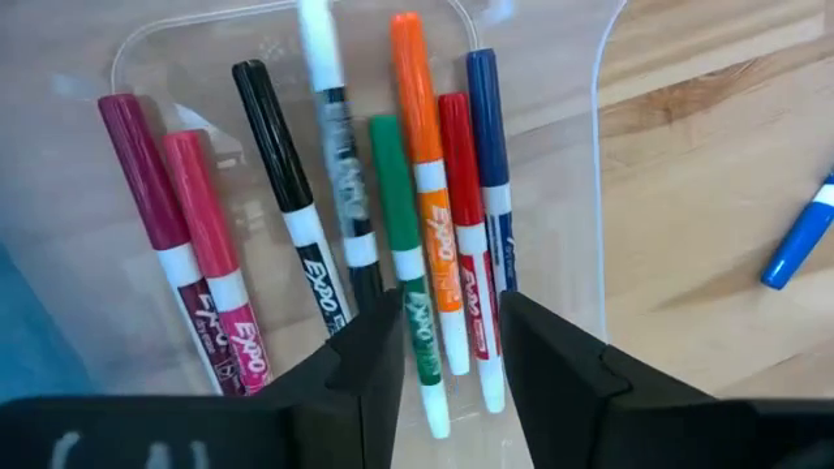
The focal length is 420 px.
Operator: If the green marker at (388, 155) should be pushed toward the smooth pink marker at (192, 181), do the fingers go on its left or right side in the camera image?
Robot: right
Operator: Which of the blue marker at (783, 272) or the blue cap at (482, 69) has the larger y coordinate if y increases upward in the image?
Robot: the blue cap
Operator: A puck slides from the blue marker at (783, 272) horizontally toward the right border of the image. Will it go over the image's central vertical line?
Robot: no
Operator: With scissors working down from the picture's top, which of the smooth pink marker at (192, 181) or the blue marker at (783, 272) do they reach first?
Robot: the smooth pink marker
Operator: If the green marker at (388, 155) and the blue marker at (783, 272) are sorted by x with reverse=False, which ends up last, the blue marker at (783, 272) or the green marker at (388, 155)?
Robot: the blue marker
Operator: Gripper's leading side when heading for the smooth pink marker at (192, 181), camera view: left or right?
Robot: left
